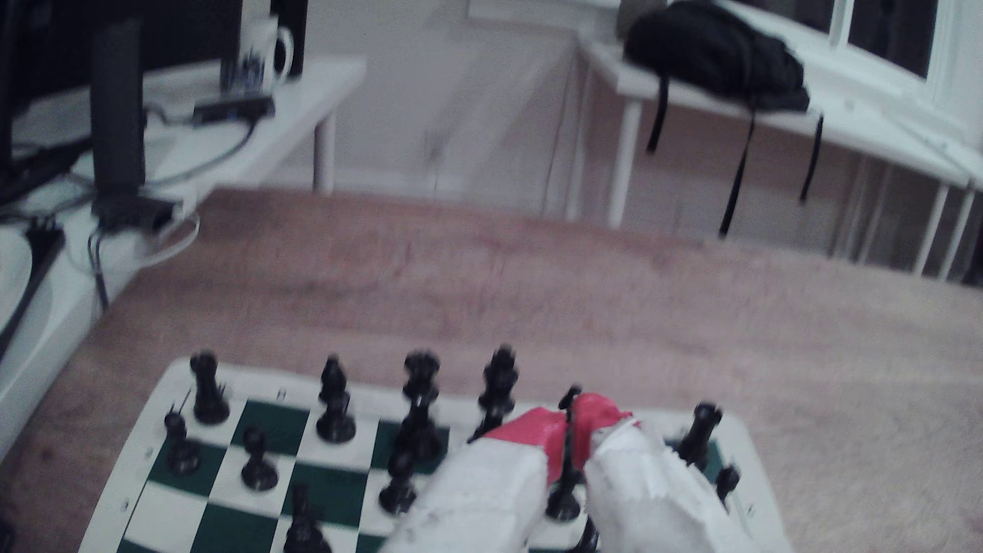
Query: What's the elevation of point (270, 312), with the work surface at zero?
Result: It's 0.0 cm up.
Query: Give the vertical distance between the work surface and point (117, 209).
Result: Its height is 1.7 cm.
